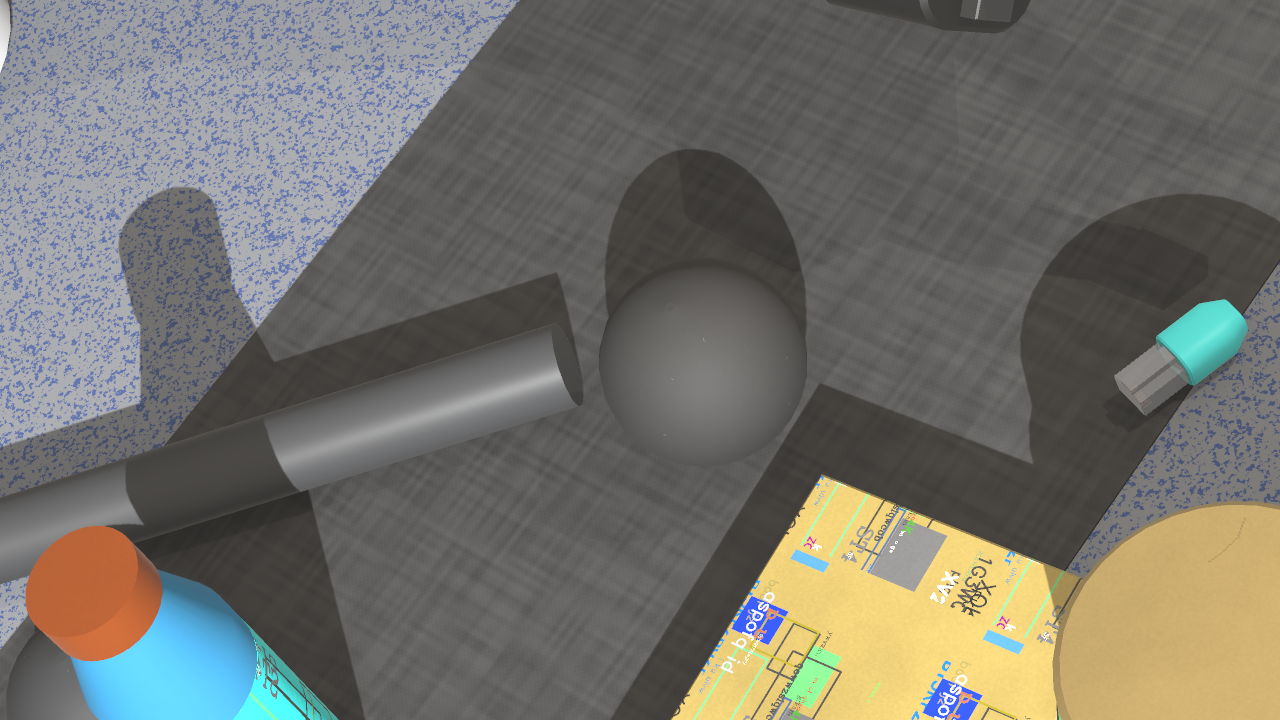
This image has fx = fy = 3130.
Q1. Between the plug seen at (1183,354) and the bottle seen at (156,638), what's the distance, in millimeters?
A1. 276 millimeters

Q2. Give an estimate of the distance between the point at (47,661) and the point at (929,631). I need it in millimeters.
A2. 239 millimeters

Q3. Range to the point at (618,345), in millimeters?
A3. 835 millimeters

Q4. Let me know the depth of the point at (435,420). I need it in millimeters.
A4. 881 millimeters

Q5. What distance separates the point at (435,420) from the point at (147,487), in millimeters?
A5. 88 millimeters

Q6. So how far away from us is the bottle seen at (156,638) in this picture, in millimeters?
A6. 755 millimeters

